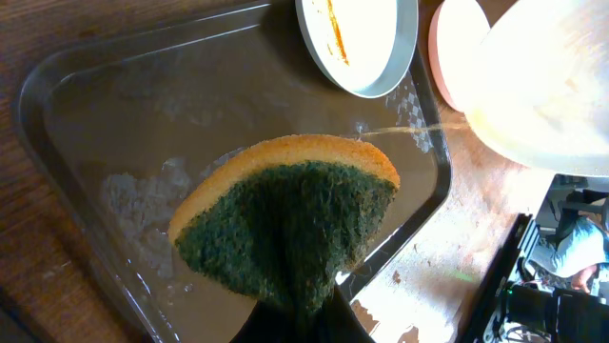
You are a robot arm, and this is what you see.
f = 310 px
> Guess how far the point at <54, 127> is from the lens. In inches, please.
7.7
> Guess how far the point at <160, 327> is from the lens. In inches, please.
9.0
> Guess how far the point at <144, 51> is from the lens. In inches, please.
8.9
